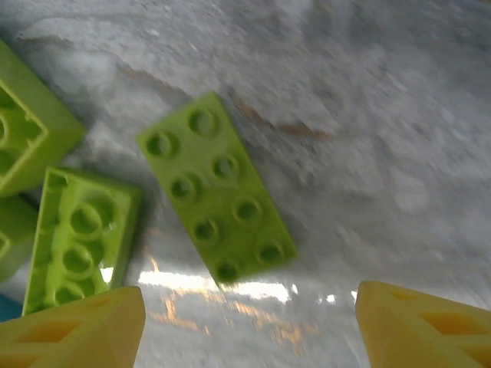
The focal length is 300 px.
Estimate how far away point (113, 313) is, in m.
0.07
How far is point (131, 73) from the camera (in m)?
0.11
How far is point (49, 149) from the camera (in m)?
0.10
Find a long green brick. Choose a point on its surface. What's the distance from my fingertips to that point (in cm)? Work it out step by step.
Where the fingertips would meet: pixel (250, 297), depth: about 9.3 cm
Long green brick: pixel (198, 159), depth: about 10.0 cm
Ahead = object depth - fingertip depth = 10.0 - 9.3 = 0.7 cm
Right of the fingertips: about -1.7 cm
Down from the fingertips: about -4.4 cm
Straight-line distance = sqrt(ahead^2 + right^2 + down^2) = sqrt(0.7^2 + (-1.7)^2 + (-4.4)^2) = 4.8 cm
